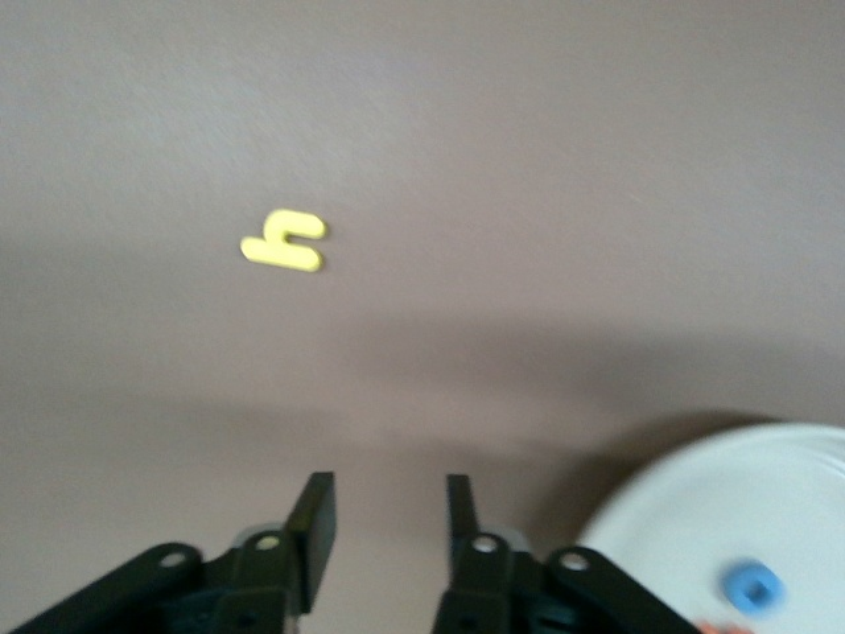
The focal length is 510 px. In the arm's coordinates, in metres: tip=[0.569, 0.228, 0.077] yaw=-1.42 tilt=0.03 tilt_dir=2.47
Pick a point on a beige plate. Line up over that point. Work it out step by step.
Beige plate: pixel (740, 509)
Spot straight below the gripper: (405, 420)
Offset right in the picture ~ 0.158 m
Offset up in the picture ~ -0.043 m
Picture right, in the arm's axes = (cos(yaw), sin(yaw)) = (cos(-1.42), sin(-1.42)) = (0.150, -0.989)
Picture up, in the arm's axes = (-sin(yaw), cos(yaw)) = (0.989, 0.150)
Move = offset right * picture right + offset up * picture up = 0.158 * (0.150, -0.989) + (-0.043) * (0.989, 0.150) = (-0.019, -0.163) m
New position = tip + move = (0.569, 0.228) + (-0.019, -0.163) = (0.550, 0.065) m
Distance to move = sqrt((-0.019)**2 + (-0.163)**2) = 0.164 m
Lined up before the move (within 0.02 m)? 0.164 >= 0.02, so no
